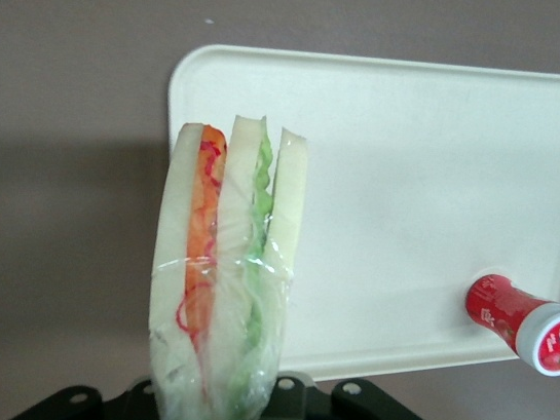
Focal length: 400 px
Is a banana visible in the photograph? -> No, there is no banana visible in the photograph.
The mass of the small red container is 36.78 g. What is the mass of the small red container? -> 36.78 g
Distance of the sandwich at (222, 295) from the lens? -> 4.7 inches from the camera.
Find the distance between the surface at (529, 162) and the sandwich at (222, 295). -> approx 13.4 inches
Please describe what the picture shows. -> The picture shows a sandwich in clear wrapping held above a white tray, with a small red container with a white end lying to the right.
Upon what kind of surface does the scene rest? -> A plain greyish-brown surface
